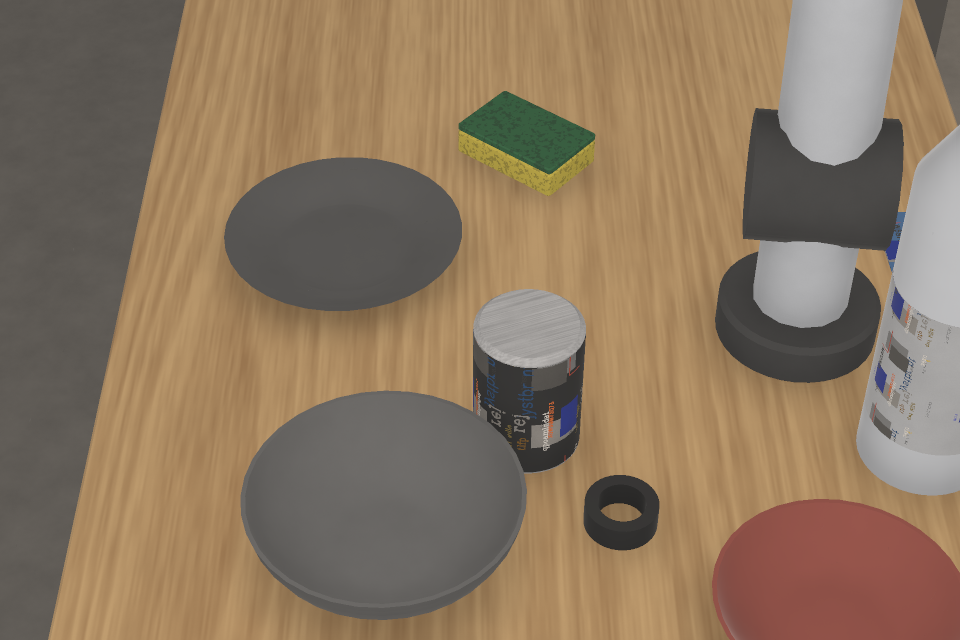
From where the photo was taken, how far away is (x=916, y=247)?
41.64 inches

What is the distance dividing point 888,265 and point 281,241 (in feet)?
1.549

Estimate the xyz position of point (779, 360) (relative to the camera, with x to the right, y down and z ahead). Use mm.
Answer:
(213, 29, 1236)

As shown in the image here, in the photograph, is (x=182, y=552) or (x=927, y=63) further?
(x=927, y=63)

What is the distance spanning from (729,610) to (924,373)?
0.644 ft

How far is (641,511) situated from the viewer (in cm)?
116.0

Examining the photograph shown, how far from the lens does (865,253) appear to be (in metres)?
1.355

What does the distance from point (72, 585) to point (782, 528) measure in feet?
1.504

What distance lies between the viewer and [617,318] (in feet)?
4.266

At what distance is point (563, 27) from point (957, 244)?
0.631 m

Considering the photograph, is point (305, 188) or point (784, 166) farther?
point (305, 188)

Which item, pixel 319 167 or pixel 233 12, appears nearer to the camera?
pixel 319 167

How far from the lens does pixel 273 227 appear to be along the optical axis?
53.72 inches

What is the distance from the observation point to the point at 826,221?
1.161 m

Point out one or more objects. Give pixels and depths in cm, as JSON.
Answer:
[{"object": "plate", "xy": [343, 234], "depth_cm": 136.4}, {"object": "can", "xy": [531, 374], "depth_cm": 111.6}]

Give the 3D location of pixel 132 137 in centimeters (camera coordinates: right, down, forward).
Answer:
(-54.7, -28.7, 273.5)

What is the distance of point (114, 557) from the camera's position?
1.132 metres

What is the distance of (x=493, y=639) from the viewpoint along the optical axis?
3.562ft
